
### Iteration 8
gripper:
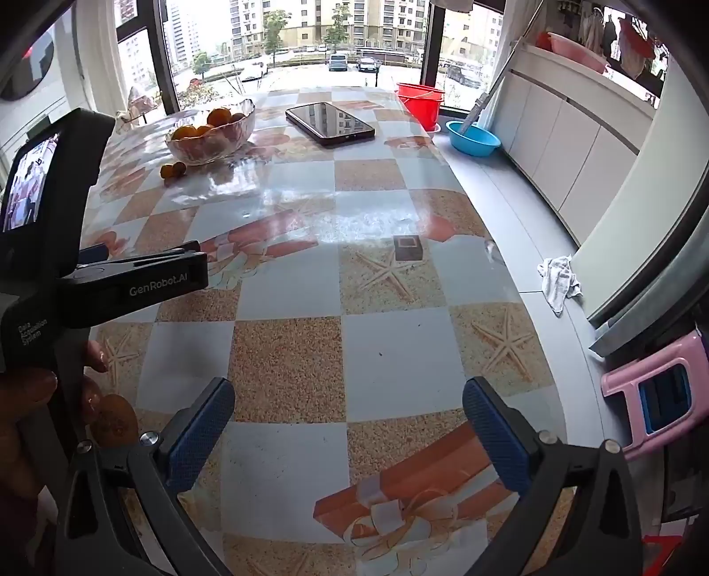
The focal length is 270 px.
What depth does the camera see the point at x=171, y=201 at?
23.4 cm

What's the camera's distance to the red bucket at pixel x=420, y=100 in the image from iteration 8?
119.1 cm


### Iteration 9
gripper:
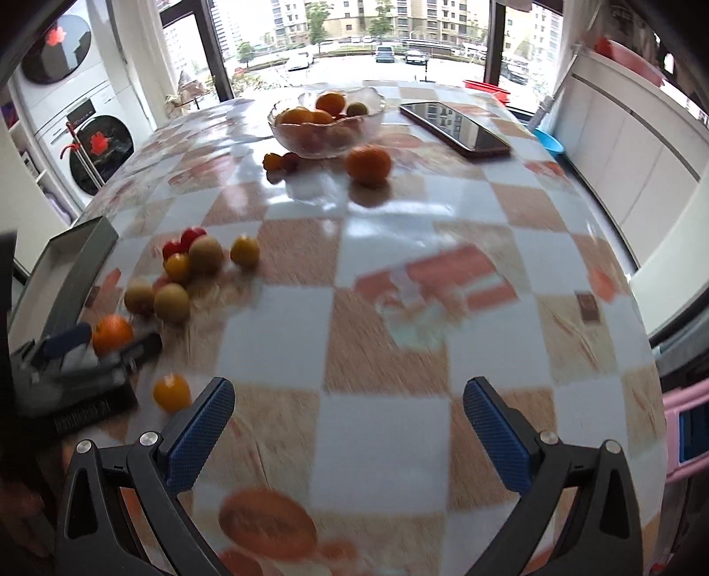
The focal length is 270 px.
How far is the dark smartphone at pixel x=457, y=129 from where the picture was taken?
26.0 cm

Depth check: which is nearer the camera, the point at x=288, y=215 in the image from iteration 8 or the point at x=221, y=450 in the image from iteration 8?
the point at x=221, y=450 in the image from iteration 8

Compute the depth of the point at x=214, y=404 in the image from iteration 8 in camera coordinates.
9.1 cm

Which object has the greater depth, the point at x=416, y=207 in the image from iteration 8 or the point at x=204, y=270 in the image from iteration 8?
the point at x=416, y=207 in the image from iteration 8

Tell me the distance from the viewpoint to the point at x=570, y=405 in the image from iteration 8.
63.0 cm

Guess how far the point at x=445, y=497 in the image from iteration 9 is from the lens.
10.1 cm

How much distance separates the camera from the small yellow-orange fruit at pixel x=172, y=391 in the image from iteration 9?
12.3 cm

